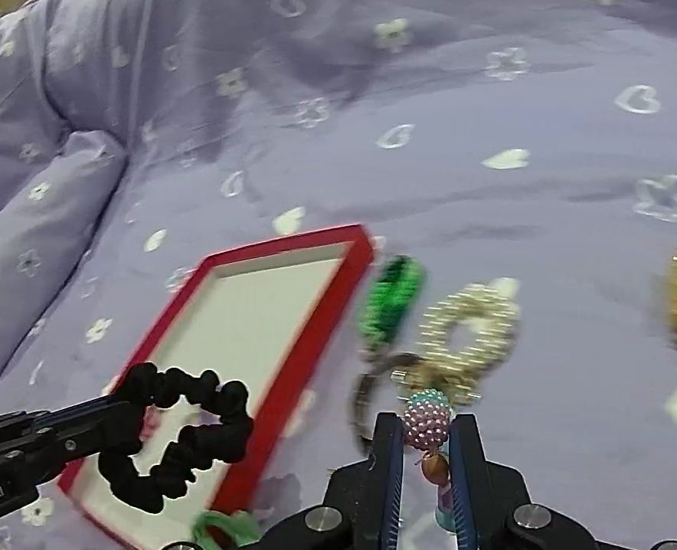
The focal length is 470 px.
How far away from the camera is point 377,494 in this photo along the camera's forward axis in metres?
0.082

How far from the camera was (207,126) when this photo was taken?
656 mm

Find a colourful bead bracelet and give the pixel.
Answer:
(430, 420)

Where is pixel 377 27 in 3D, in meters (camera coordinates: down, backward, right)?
(-0.293, -0.504, 0.036)

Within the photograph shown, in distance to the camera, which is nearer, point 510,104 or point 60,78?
point 510,104

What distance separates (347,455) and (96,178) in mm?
764

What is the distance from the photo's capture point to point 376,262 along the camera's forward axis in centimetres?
37.8

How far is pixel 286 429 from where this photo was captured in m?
0.286

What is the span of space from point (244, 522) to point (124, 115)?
78.7cm

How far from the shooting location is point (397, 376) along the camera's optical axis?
27.8 cm

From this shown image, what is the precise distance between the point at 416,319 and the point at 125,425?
192mm

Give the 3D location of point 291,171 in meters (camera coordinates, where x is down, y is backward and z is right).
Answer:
(-0.122, -0.552, -0.058)

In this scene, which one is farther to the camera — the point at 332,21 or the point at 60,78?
the point at 60,78

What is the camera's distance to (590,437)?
188 mm

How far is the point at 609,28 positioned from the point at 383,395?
0.421 meters

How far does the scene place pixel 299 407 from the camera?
0.297m

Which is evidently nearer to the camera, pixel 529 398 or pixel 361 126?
pixel 529 398

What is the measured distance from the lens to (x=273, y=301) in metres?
0.414
